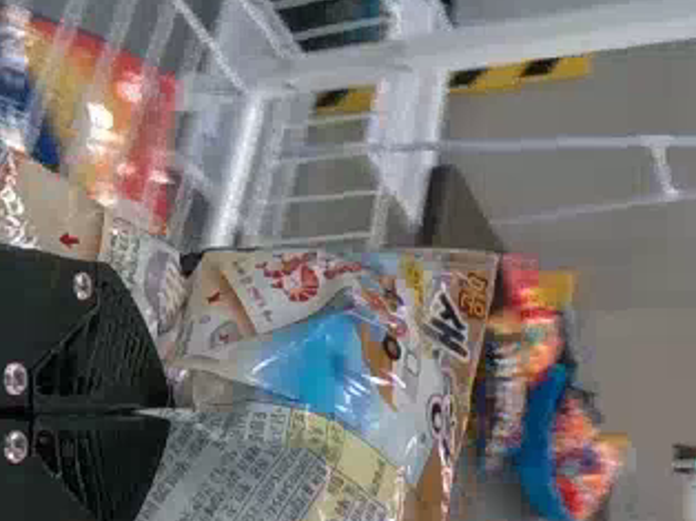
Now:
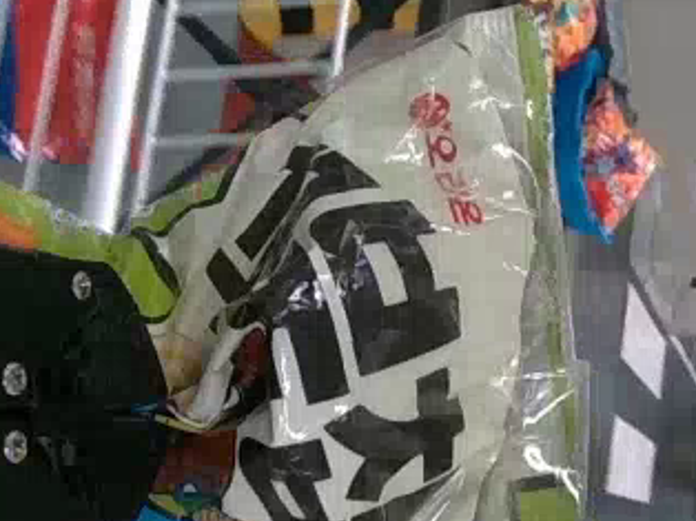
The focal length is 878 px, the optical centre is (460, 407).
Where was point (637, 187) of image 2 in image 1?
[602, 484]
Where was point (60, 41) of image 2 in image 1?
hidden
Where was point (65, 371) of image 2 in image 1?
on the gripper
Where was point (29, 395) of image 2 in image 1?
on the gripper
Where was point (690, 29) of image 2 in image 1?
[646, 339]
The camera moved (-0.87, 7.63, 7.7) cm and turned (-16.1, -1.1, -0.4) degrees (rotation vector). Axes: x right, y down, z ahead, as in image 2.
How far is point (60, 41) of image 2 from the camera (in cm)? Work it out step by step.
Match in image 1: hidden, so can't triangulate
Estimated depth ≈ 33.1 cm
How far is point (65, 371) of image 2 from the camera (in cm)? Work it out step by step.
Match in image 1: it moves with the camera, so can't triangulate
Estimated depth ≈ 14.2 cm
